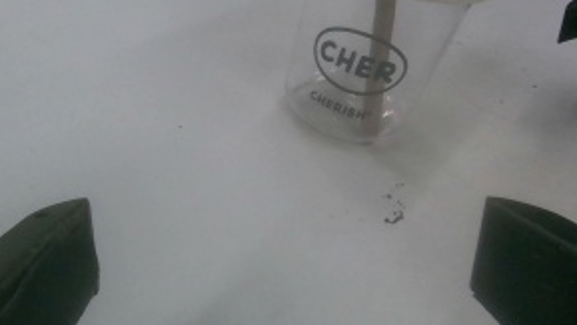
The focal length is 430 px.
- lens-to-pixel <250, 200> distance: 7.8 inches.
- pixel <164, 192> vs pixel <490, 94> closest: Pixel <164, 192>.
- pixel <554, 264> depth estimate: 3.0 inches.
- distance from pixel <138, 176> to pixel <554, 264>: 6.4 inches.
